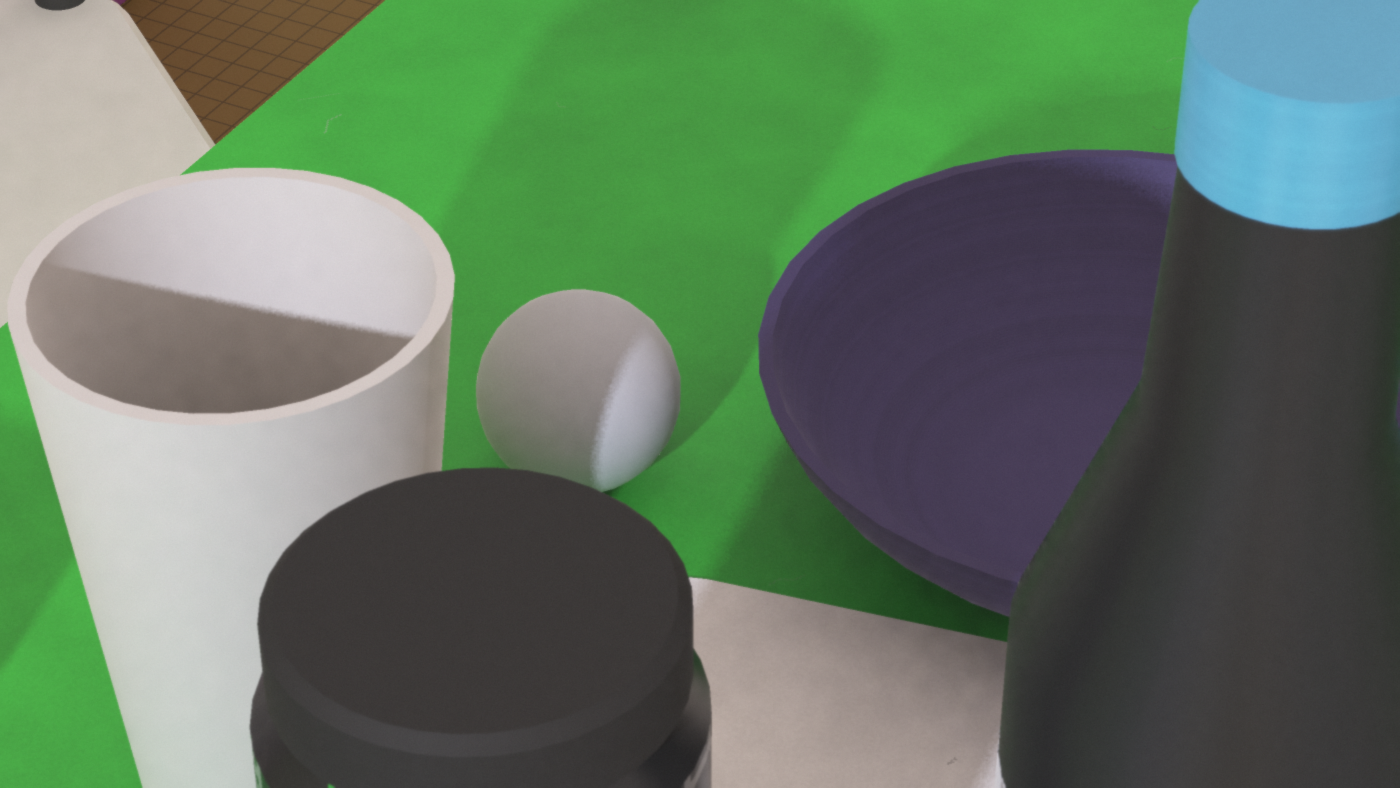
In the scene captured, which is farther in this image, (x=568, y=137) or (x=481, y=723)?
(x=568, y=137)

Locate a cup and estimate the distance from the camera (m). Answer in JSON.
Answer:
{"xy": [222, 487], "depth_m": 0.509}

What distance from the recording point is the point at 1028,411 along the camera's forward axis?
0.680 metres

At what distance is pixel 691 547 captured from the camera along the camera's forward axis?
2.134 ft

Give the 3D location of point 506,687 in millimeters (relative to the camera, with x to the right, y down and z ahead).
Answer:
(-24, 37, 396)

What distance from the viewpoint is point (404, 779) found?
1.290ft

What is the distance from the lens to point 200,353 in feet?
1.878

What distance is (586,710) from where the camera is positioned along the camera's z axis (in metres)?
0.393

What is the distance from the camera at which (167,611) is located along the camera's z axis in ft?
1.745

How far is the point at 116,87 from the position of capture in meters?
1.615

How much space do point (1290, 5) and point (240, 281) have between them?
251mm

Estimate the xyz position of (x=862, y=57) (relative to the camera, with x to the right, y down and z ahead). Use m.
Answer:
(0.042, -0.086, 0.805)

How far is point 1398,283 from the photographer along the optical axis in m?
0.375

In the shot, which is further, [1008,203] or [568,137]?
[568,137]

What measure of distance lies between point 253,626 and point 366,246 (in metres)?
0.072

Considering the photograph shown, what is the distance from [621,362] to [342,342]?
0.084 metres

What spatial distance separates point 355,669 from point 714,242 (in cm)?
35.0

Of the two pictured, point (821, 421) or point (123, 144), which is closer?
point (821, 421)
